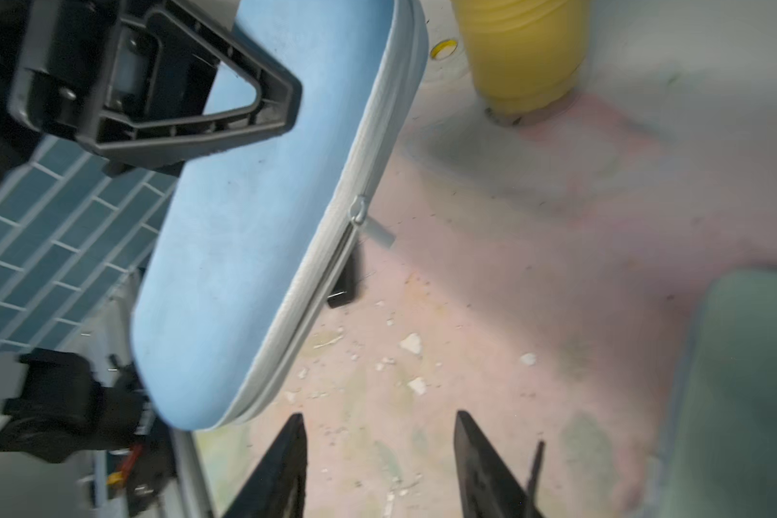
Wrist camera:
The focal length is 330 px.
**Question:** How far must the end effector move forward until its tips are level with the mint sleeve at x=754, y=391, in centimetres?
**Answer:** Around 6.4 centimetres to go.

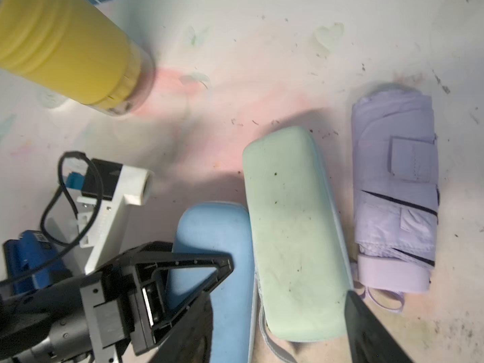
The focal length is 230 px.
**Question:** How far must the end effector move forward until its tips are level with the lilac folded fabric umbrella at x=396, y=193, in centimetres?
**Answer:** Around 9.8 centimetres to go.

